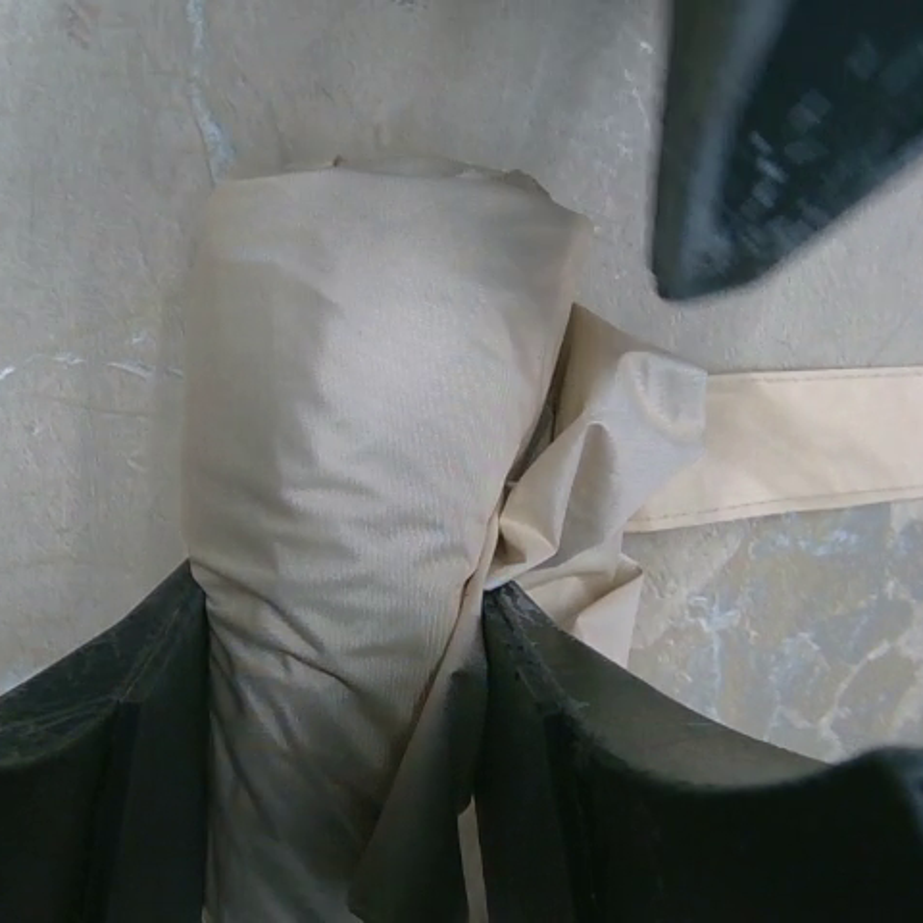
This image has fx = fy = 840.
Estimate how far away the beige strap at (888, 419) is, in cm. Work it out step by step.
Real size ≈ 3.0 cm
Opposite edges: (883, 369), (897, 499)
Apparent size = √((897 - 883)² + (499 - 369)²) = 131 px
Distance from the camera = focal length × real size / apparent size = 840 × 3.0 / 131 = 19.2 cm
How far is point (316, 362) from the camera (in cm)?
10.4
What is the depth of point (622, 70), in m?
0.16
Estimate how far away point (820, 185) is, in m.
0.09
